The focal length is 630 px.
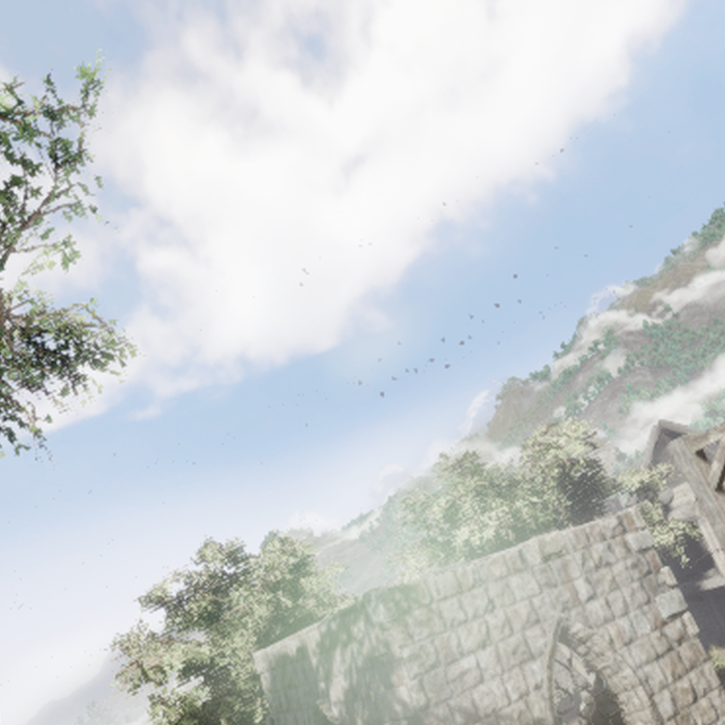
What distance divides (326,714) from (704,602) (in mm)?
17329

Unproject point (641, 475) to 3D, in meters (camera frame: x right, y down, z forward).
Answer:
(9.04, 3.73, 19.78)

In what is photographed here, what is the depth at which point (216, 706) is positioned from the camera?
1545 centimetres

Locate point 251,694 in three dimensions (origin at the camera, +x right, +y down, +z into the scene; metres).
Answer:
(-2.88, 8.81, 16.00)

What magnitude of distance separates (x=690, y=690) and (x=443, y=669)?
488 cm

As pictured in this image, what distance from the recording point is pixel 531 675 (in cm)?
904

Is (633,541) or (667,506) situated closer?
(633,541)

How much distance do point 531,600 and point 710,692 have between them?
12.5 ft

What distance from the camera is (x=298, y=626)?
53.6 feet

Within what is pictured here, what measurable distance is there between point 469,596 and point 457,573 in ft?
1.26

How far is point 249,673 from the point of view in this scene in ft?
56.4

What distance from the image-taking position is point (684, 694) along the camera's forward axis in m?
10.0

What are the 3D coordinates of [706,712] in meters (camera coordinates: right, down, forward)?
(5.81, 5.94, 10.05)

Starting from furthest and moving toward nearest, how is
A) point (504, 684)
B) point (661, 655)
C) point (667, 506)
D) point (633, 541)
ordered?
point (667, 506)
point (633, 541)
point (661, 655)
point (504, 684)

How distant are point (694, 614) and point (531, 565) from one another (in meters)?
16.1

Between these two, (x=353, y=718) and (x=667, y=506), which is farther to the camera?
(x=667, y=506)

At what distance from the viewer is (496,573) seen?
31.9ft

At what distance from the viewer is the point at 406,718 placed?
8192 mm

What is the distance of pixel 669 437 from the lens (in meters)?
28.3

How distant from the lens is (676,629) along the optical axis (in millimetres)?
10700

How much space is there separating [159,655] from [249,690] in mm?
2633

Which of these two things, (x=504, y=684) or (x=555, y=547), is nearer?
(x=504, y=684)

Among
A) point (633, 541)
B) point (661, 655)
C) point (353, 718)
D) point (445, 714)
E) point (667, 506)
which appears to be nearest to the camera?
point (445, 714)
